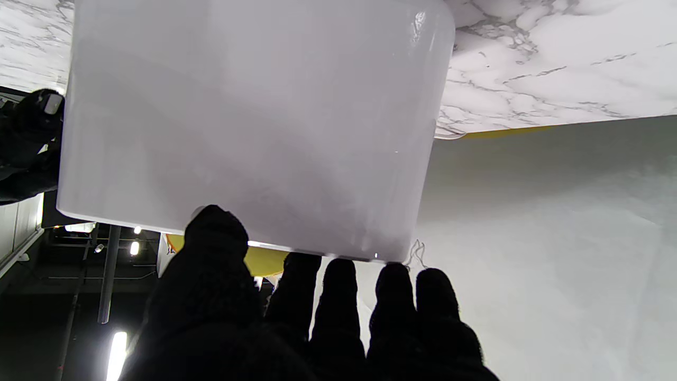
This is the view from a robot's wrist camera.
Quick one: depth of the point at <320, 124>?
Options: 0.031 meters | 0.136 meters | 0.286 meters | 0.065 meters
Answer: 0.136 meters
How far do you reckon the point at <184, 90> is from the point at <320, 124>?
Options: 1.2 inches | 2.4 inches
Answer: 2.4 inches
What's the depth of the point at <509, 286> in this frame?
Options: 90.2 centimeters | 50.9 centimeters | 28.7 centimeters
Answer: 50.9 centimeters
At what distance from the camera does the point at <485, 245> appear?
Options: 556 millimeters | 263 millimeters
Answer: 556 millimeters
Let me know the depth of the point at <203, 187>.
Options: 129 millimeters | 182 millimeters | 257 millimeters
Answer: 129 millimeters
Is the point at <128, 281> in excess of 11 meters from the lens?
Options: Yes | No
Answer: No
